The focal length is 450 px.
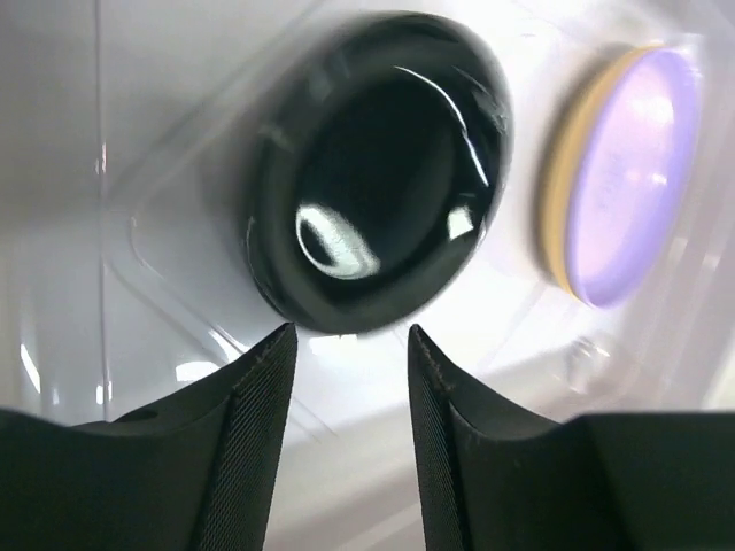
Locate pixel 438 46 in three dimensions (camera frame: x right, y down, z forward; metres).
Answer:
(0.031, -0.101, 0.195)

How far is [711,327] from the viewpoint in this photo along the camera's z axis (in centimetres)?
43.9

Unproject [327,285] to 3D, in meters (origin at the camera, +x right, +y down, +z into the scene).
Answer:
(-0.018, 0.002, 0.201)

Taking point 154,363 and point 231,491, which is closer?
point 231,491

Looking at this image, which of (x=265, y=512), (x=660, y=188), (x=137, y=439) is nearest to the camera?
(x=137, y=439)

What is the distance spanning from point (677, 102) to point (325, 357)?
1.177 ft

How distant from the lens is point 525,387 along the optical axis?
41.6 cm

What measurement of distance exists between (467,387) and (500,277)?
244 mm

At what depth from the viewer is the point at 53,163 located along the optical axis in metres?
0.14

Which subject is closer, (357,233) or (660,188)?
(357,233)

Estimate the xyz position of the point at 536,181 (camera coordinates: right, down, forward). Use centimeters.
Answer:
(11.8, -6.8, 31.2)

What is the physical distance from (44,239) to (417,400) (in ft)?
0.41

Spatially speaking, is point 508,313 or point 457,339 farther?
point 508,313

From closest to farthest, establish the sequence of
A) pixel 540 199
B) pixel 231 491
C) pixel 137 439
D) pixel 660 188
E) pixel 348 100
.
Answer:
pixel 137 439
pixel 231 491
pixel 348 100
pixel 540 199
pixel 660 188

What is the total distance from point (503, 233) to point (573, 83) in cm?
11.2

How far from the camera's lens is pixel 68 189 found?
143mm

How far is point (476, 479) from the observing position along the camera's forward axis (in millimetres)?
50

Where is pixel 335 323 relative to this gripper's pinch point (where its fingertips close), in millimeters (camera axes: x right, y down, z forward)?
(-9, 4, 61)

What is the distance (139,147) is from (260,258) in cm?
5.8

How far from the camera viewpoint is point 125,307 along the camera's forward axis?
0.546 ft

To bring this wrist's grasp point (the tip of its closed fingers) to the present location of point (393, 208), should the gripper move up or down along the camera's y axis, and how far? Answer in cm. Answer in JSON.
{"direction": "up", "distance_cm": 5.0}

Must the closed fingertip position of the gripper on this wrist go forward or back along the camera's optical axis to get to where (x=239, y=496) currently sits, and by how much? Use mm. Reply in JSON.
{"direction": "back", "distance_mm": 67}

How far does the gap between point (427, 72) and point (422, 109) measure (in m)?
0.01

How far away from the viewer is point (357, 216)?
20.2cm

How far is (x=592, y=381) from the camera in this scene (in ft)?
1.62

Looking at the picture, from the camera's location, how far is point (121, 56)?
0.462 ft

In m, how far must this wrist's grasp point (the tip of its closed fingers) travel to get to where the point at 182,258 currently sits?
0.07
